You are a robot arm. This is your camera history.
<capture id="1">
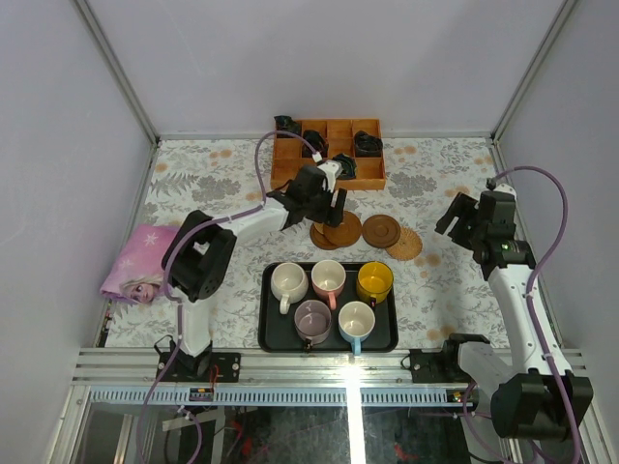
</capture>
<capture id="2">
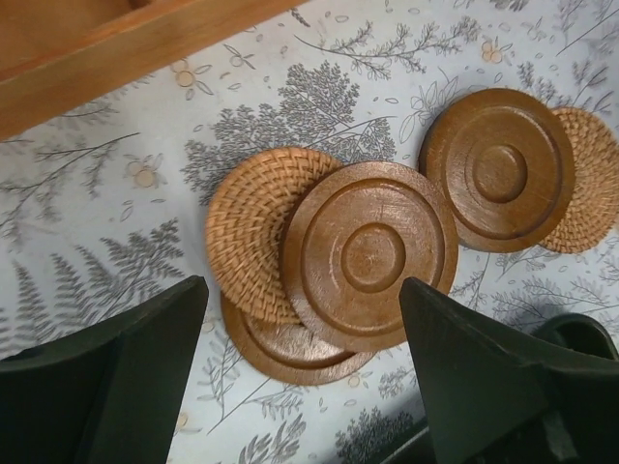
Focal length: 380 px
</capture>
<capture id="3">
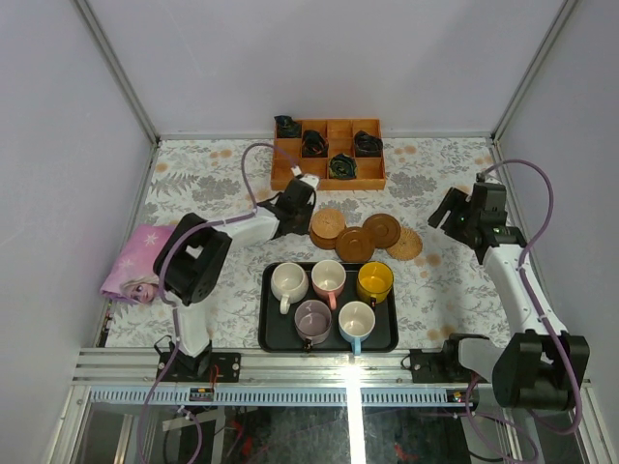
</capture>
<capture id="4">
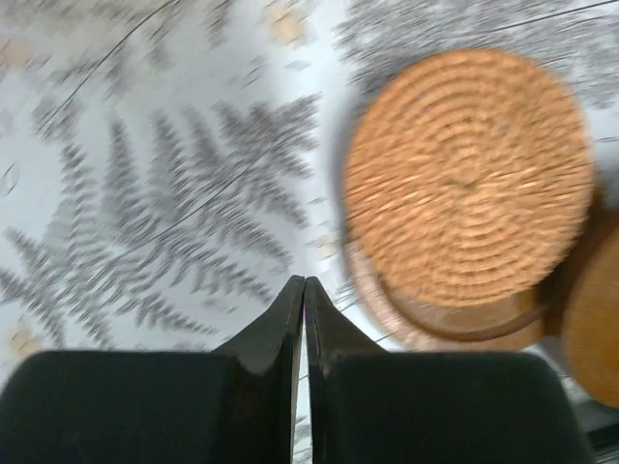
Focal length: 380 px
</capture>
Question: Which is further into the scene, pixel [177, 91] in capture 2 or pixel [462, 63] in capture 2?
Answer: pixel [462, 63] in capture 2

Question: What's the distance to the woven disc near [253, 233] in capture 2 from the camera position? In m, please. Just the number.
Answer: 0.205

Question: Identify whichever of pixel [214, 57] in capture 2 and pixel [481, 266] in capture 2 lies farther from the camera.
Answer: pixel [481, 266] in capture 2

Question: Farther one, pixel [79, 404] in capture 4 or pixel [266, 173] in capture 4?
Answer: pixel [266, 173] in capture 4

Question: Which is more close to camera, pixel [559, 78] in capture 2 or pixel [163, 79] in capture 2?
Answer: pixel [163, 79] in capture 2

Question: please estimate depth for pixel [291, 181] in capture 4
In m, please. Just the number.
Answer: 0.158

